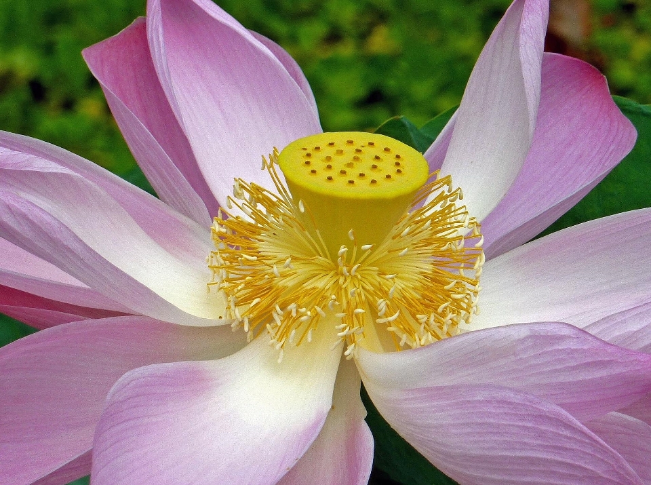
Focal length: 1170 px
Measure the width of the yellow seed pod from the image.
roughly 32 millimeters
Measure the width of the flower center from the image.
roughly 65 millimeters
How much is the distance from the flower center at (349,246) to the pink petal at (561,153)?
roughly 64 millimeters
